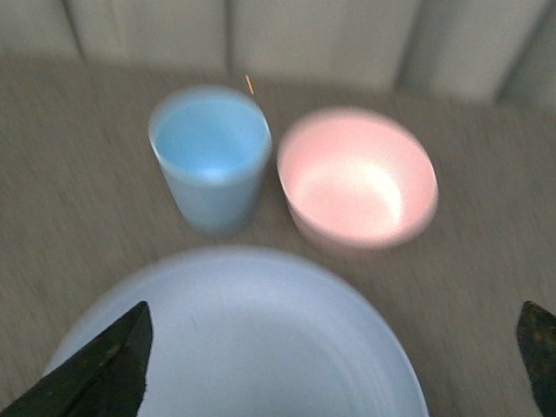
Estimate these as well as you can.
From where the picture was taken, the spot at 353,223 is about 37.6 cm away.
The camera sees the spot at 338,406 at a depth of 29.5 cm.
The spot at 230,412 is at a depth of 28.9 cm.
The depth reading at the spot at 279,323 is 32.1 cm.
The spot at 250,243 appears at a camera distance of 36.1 cm.
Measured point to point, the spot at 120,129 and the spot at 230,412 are 25.7 cm apart.
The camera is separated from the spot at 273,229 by 36.8 cm.
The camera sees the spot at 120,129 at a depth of 41.6 cm.
